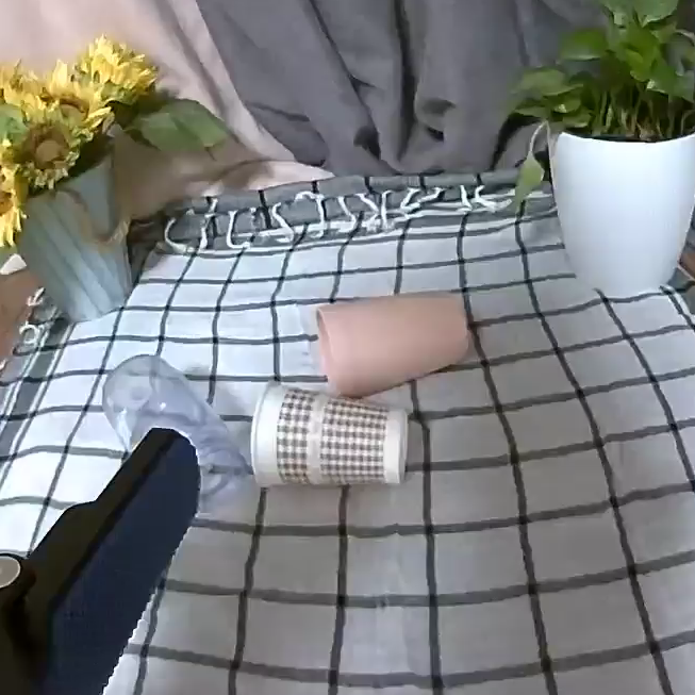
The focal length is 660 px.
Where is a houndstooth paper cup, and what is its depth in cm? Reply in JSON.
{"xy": [305, 435], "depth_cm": 39.8}
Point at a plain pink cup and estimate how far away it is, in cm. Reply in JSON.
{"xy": [376, 345], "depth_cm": 47.8}
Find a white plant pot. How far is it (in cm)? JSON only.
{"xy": [625, 196], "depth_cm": 53.0}
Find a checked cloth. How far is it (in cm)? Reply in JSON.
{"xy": [506, 657], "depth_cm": 30.9}
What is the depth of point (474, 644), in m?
0.318
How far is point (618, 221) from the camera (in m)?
0.547
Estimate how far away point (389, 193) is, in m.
0.734
